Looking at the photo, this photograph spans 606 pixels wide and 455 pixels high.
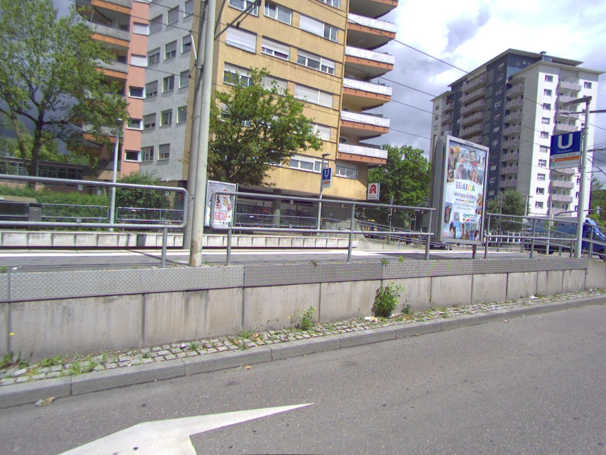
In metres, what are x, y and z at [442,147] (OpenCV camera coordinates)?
(2.51, -1.39, 6.89)

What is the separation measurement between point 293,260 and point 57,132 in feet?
90.8

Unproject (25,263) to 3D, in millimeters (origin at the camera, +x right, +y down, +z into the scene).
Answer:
(-3046, 376, 3946)

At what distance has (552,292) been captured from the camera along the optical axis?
8.81 m

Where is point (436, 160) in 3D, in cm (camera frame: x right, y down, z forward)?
(242, -117, 688)

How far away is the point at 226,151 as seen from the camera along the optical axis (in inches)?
949

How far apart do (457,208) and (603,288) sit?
5811 mm

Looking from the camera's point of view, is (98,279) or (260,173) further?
(260,173)

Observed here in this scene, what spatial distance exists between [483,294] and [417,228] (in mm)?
2306

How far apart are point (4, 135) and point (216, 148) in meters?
21.2

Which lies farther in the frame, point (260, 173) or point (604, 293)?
point (260, 173)

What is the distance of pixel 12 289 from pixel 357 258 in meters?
4.72

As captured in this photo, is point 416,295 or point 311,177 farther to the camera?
point 311,177

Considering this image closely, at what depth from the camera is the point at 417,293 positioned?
654 cm

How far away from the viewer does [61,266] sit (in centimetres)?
382

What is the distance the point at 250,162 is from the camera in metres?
23.7

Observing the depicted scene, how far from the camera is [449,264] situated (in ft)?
22.7

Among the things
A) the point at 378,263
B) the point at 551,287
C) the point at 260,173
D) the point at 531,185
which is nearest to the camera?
the point at 378,263

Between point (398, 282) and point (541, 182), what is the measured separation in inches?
3452

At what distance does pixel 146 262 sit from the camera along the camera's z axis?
14.2 ft

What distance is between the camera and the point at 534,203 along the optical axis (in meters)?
79.2

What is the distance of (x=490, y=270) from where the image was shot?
7.73 meters

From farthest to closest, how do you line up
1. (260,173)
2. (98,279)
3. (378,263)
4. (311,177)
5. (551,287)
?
(311,177) > (260,173) > (551,287) > (378,263) > (98,279)
